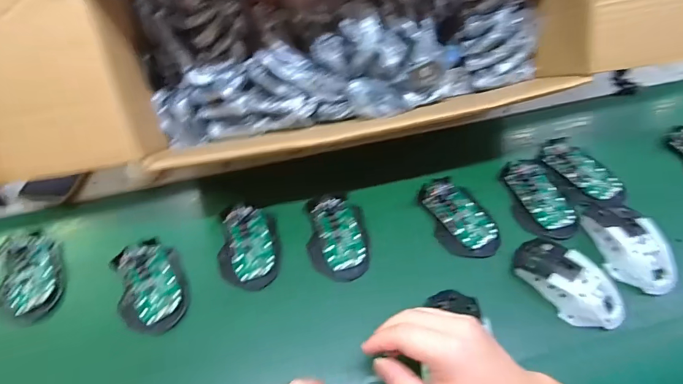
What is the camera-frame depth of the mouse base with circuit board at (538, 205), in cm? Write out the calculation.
Edges: (508, 161), (565, 239)
Actual span parallel to the image plane: about 12.4 cm
Apparent span = sqrt((565 - 508)^2 + (239 - 161)^2) = 97 px
Focal length: about 380 px
Depth = focal length * actual span / apparent span = 380 * 12.4 / 97 = 48.6 cm
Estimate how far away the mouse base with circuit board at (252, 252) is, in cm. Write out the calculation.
Edges: (248, 204), (248, 290)
Actual span parallel to the image plane: about 10.4 cm
Apparent span = 290 - 204 = 86 px
Depth = focal length * actual span / apparent span = 380 * 10.4 / 86 = 46.0 cm
